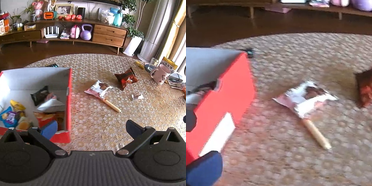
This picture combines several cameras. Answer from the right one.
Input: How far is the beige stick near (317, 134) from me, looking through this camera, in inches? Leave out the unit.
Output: 15.5
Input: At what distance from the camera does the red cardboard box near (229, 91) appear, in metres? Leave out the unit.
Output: 0.404
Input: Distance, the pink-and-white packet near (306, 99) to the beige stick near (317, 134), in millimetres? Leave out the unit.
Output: 73
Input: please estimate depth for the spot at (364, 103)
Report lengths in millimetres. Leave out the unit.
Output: 433
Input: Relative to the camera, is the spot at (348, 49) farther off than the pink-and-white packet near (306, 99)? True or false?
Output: true
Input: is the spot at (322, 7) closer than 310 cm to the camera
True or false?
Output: true
